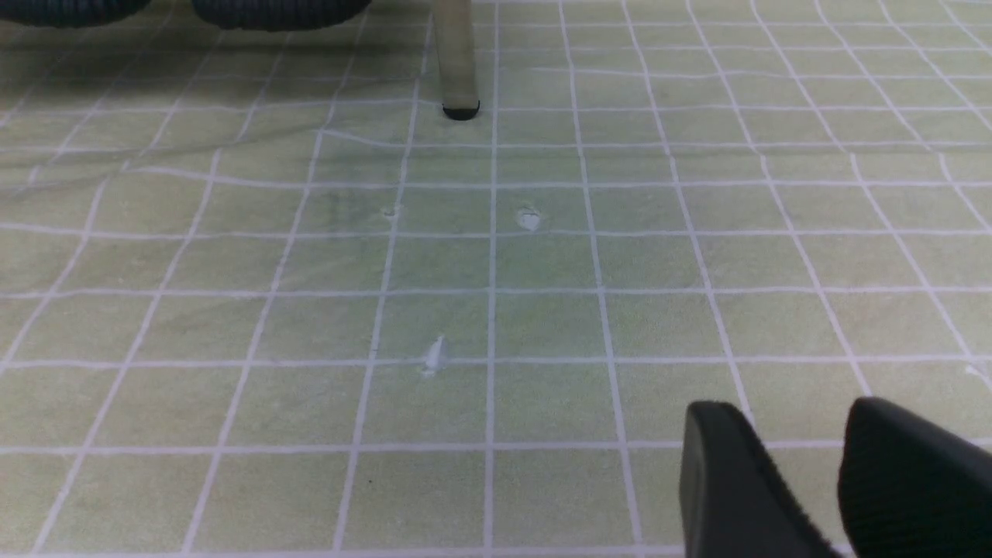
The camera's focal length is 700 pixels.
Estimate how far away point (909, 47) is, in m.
0.424
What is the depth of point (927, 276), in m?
0.283
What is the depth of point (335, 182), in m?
0.333
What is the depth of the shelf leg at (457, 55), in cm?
35.0
